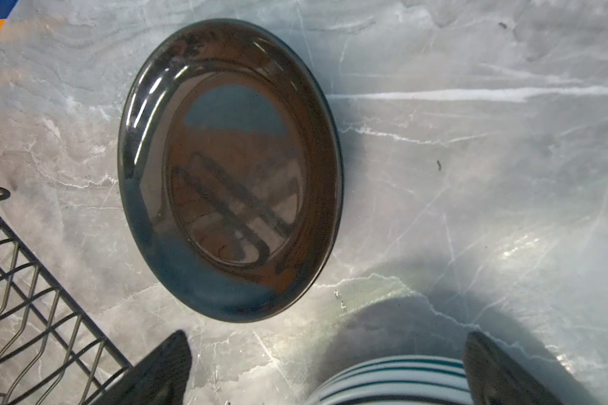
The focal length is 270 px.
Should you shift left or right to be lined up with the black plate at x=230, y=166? left
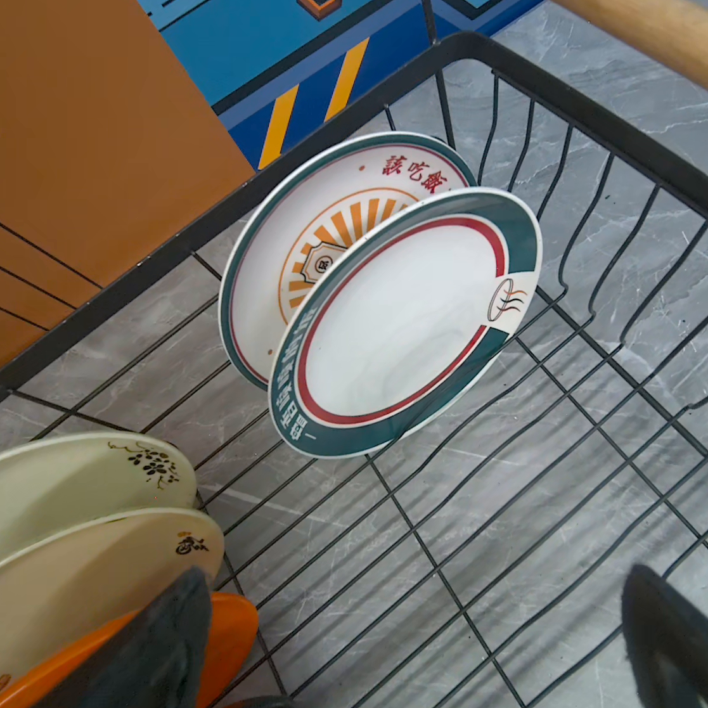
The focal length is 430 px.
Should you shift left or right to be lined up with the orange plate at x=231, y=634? left
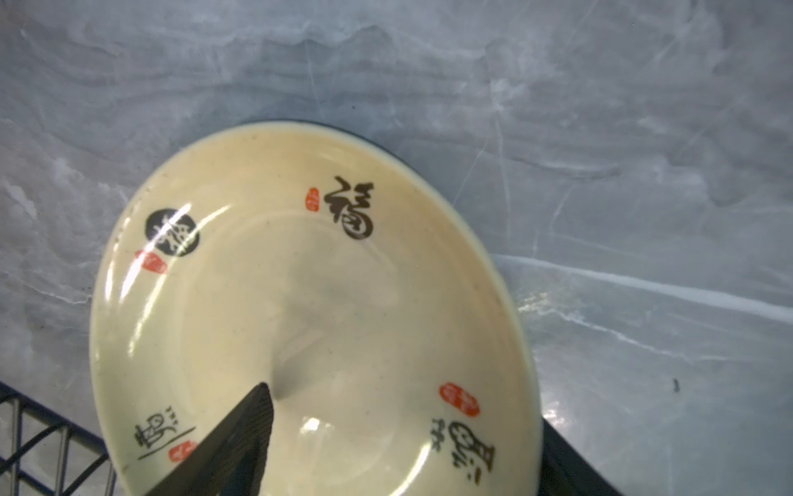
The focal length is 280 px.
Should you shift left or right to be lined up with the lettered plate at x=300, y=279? left
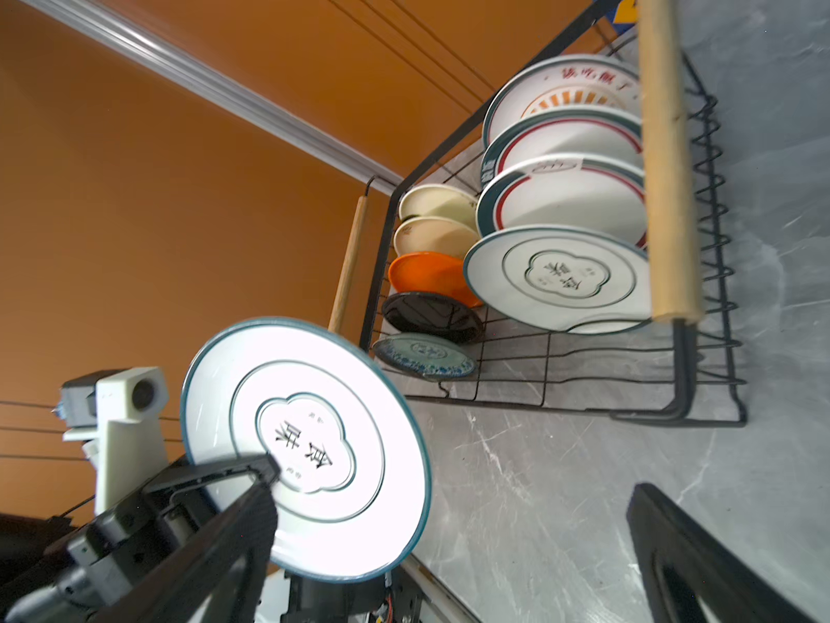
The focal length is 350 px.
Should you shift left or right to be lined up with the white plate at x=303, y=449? left
